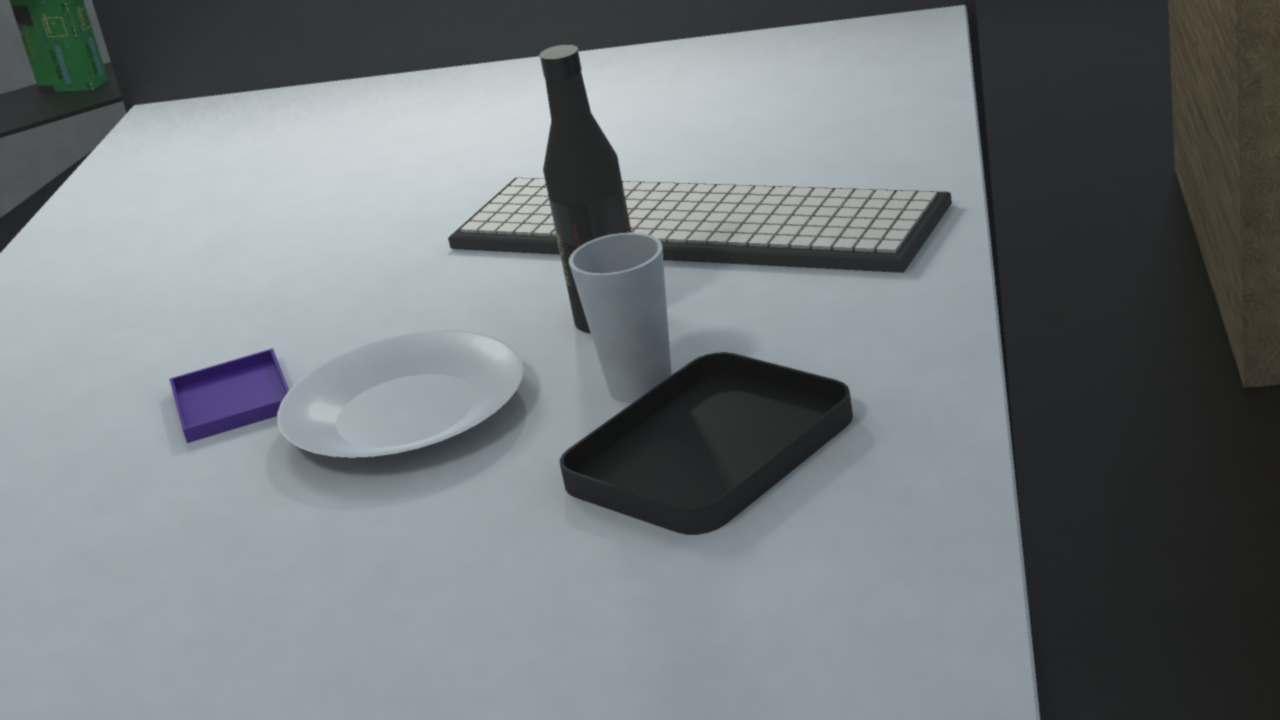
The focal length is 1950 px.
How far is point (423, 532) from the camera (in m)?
1.357
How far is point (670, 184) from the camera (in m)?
1.781
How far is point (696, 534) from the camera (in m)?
1.297
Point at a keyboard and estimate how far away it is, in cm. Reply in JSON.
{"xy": [732, 223], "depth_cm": 168.3}
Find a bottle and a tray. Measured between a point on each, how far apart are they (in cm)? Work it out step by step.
Bottle: at (578, 168), depth ≈ 151.1 cm
Tray: at (229, 395), depth ≈ 158.5 cm
Difference in the image plane ≈ 33.7 cm
Depth difference = 158.5 − 151.1 = 7.4 cm
Distance = √(difference in the image plane² + depth difference²) = √(33.7² + 7.4²) = 34.5 cm
